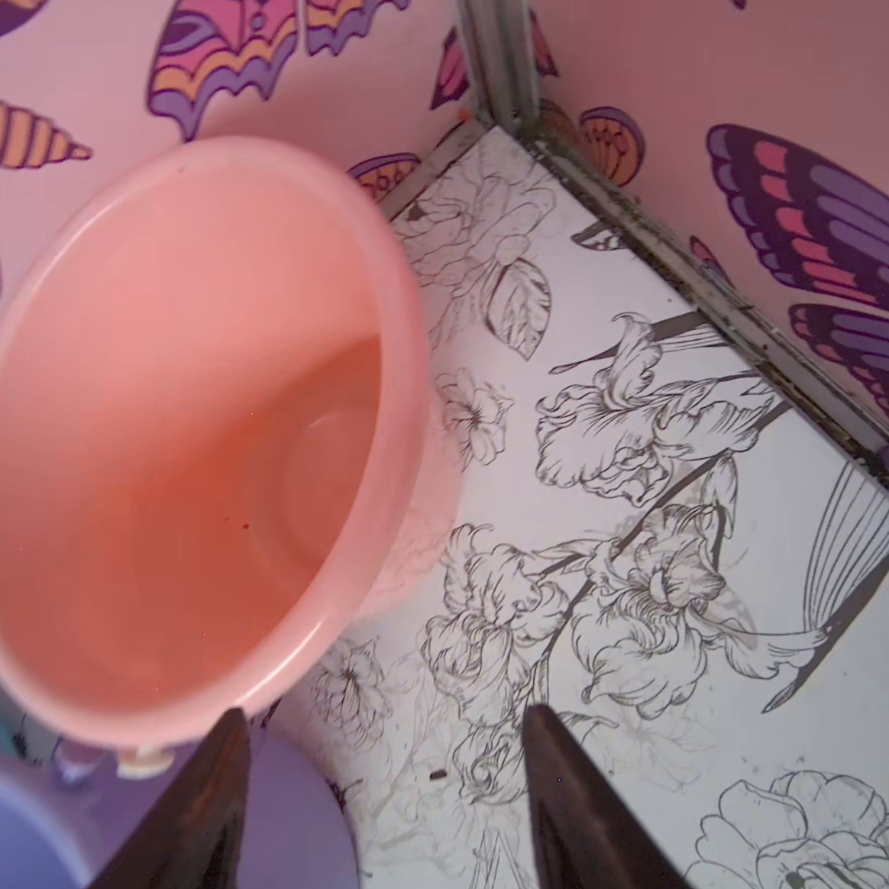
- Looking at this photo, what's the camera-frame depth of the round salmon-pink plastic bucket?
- 0.304 m
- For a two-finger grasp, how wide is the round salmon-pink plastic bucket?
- 0.205 m
